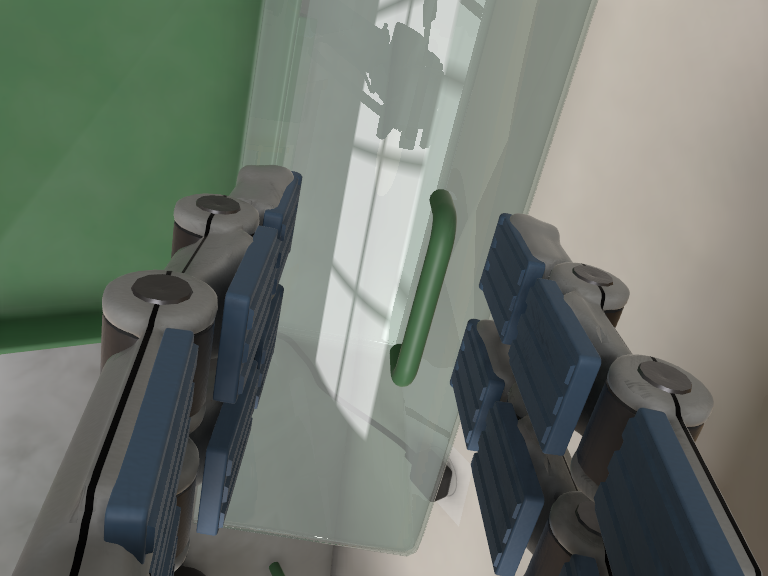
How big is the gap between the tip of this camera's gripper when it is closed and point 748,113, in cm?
31.3

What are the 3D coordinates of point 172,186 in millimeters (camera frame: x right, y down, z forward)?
(-169, -81, 557)

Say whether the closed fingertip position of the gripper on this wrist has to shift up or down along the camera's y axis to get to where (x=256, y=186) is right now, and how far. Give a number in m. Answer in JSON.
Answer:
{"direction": "up", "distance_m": 0.028}

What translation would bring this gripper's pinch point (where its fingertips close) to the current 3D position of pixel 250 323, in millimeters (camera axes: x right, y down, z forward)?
(-19, -3, -47)

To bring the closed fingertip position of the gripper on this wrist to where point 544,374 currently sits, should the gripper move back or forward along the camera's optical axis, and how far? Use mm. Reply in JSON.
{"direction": "back", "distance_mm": 34}

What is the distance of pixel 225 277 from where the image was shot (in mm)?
110

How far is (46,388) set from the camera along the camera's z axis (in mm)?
585

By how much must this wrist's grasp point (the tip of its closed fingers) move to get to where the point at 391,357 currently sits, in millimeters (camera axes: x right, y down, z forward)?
(4, 25, 185)

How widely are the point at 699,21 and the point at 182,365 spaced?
15.55 inches

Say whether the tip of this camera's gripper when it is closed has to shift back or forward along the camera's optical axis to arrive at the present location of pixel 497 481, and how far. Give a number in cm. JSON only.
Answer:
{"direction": "back", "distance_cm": 1.8}

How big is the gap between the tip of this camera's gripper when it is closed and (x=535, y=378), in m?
0.04

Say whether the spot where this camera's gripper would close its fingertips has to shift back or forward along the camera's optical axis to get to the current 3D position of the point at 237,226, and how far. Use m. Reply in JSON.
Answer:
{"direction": "back", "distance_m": 0.029}

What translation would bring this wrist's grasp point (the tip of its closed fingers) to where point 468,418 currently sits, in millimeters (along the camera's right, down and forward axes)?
(19, 21, 8)

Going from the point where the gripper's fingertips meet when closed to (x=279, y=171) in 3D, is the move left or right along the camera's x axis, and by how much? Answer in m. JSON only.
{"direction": "left", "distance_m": 0.022}

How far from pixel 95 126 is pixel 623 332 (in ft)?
1.31

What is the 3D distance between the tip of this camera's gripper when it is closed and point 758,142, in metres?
0.31

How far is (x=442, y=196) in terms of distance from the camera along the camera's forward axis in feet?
0.98

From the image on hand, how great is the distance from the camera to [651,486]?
0.09 metres

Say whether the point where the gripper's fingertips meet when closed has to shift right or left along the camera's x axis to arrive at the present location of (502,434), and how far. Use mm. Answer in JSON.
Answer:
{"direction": "right", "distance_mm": 23}

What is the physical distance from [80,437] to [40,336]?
0.50 metres
